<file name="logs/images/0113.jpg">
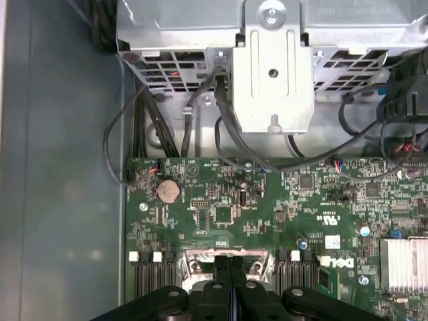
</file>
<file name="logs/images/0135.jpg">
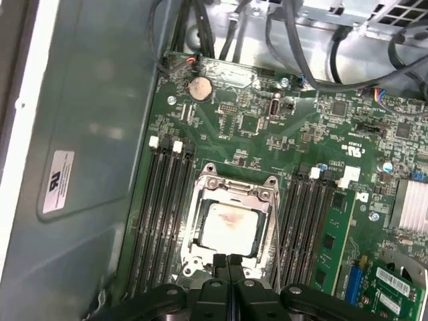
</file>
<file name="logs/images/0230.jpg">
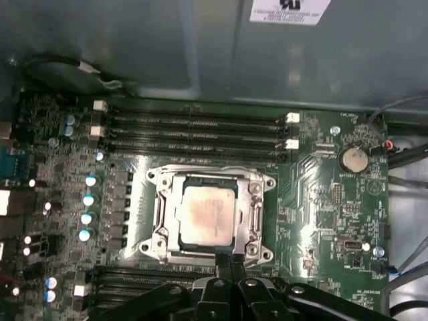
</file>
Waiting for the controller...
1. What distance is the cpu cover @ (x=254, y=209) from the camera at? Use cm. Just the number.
20.3
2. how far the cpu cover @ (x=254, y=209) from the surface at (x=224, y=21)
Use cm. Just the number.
13.2
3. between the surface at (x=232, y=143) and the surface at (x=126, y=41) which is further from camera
surface at (x=232, y=143)
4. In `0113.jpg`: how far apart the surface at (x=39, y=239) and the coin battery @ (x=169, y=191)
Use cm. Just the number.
11.9
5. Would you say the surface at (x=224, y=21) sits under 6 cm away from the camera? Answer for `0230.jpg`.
no
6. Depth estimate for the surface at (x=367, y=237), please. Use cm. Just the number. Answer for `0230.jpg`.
20.7
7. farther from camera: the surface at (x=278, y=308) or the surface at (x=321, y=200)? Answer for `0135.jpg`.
surface at (x=321, y=200)
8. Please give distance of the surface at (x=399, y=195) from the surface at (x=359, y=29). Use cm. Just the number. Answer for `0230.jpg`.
16.7
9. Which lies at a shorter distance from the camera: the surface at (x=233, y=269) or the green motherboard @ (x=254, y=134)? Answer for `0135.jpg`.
surface at (x=233, y=269)
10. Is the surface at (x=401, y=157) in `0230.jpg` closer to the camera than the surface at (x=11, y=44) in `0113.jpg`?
no
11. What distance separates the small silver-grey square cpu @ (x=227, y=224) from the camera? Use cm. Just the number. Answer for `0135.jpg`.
22.6
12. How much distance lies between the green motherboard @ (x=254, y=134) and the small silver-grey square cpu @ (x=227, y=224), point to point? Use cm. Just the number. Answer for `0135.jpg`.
8.2
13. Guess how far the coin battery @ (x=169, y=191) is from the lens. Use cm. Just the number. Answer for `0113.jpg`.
23.4
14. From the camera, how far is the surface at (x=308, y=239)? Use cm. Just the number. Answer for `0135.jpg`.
22.8
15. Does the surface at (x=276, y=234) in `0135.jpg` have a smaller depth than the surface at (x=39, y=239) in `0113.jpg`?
no
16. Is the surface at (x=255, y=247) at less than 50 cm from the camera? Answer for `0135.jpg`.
yes
